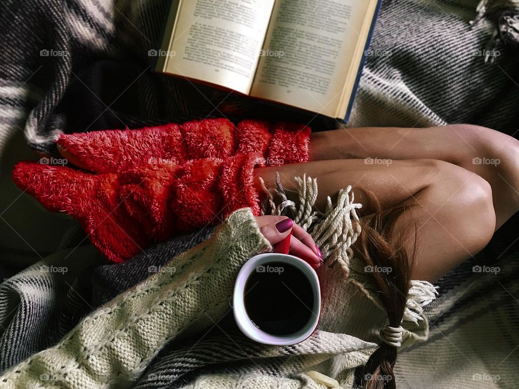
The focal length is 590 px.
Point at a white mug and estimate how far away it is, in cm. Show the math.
Pixel: (241, 300)
Opposite edges: (266, 254), (283, 344)
Apparent span = √((283 - 266)² + (344 - 254)²) = 92 px
Physical span ≈ 8.8 cm
Depth = focal length × physical span / apparent span = 590 × 8.8 / 92 = 56.4 cm
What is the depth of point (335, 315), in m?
0.64
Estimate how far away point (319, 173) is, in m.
0.67
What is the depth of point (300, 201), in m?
0.66
